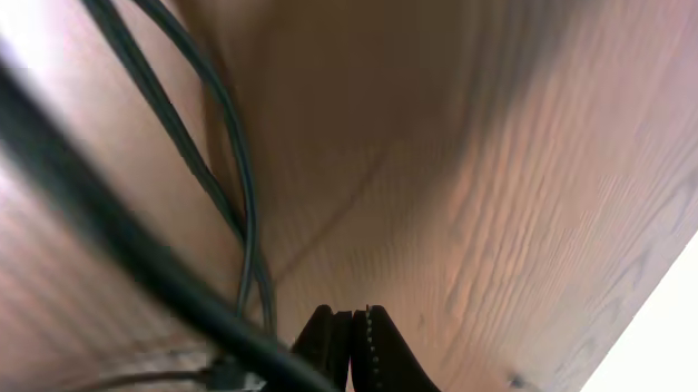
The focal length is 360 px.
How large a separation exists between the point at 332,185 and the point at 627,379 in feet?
2.501

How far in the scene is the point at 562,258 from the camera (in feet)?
0.974

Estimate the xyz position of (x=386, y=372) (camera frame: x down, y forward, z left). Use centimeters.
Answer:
(3.0, 6.2, -0.7)

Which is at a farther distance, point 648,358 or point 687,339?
point 648,358

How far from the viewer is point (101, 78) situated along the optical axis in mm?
95

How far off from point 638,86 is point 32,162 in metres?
0.273

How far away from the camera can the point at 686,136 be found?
0.851 ft

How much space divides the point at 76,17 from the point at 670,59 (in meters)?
0.268

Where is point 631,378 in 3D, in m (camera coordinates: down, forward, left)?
(0.316, 0.615, -0.491)

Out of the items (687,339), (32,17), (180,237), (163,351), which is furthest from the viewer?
(687,339)

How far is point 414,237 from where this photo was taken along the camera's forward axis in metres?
0.193

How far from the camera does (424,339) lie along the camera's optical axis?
10.79 inches

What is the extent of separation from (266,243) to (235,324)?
51mm

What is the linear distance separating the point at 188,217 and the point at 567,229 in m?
0.262

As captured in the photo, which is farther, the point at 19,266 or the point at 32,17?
the point at 19,266

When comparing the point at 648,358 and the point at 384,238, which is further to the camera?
the point at 648,358

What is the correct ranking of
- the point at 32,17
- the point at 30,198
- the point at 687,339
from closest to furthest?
1. the point at 32,17
2. the point at 30,198
3. the point at 687,339

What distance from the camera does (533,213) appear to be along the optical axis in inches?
9.12

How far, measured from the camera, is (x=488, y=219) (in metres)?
0.214

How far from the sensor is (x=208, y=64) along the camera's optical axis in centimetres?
10.3

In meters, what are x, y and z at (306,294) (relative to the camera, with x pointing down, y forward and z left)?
(0.050, 0.183, 0.021)

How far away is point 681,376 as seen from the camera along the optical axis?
522 millimetres

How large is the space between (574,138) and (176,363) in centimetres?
24.1
